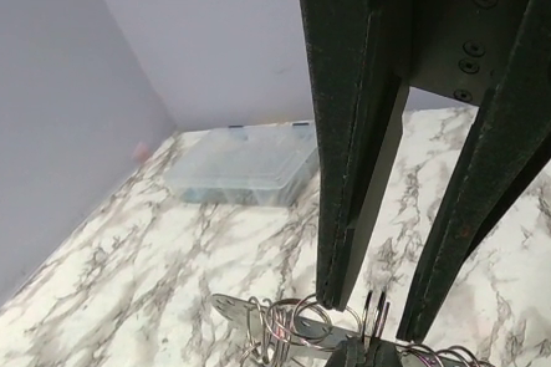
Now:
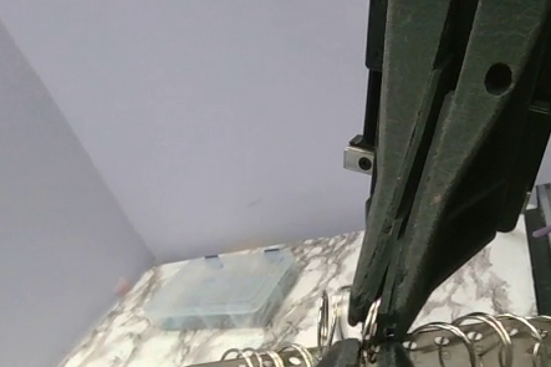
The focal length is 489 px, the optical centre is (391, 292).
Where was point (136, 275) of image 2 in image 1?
[156, 141]
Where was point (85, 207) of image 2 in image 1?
[100, 58]
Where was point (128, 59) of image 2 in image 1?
out of view
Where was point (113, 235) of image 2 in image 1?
[132, 95]
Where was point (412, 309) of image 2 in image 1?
moved
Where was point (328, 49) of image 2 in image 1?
out of view
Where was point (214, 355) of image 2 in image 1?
[236, 231]
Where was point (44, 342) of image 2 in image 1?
[61, 203]
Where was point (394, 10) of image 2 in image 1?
moved
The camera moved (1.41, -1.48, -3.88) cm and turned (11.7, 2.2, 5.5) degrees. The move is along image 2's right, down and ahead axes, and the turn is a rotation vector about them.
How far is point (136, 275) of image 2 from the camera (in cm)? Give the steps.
In image 1: (156, 141)
Lens distortion: small
Corrected for the turn = (156, 141) rotated by (-11.7, -2.2, -5.5) degrees = (133, 267)
Shift in y = 267 - 275 = -8 px, too small to triangulate
Depth ≈ 92.8 cm
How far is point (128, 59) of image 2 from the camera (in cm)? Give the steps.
In image 1: out of view, so can't triangulate
Depth ≈ 73.8 cm
